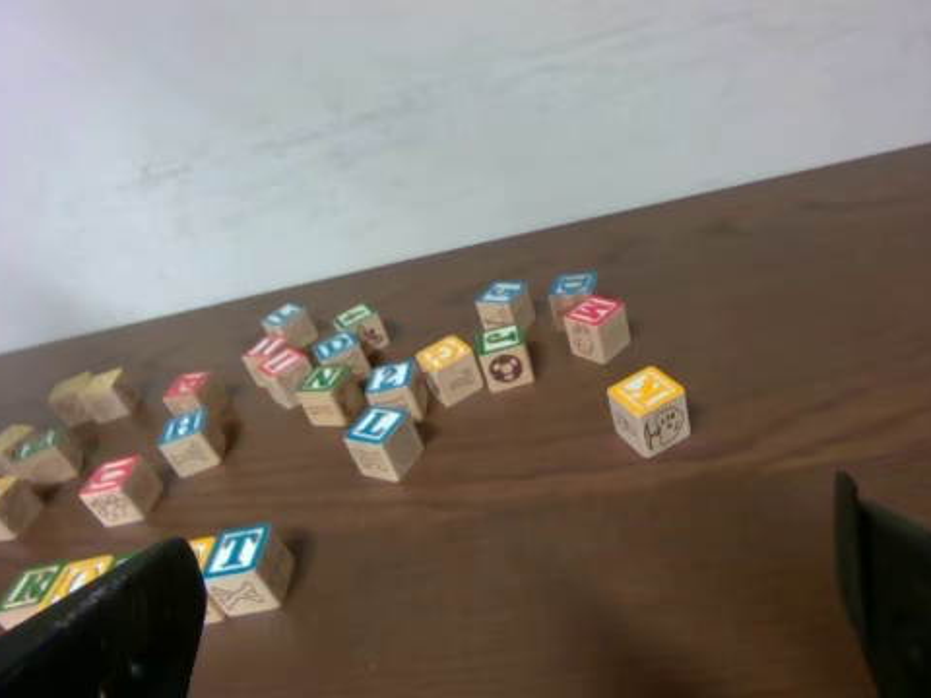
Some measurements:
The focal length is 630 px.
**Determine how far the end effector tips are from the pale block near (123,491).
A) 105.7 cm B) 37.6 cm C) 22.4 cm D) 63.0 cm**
B

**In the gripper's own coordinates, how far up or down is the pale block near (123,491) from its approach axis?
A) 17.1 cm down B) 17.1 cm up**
A

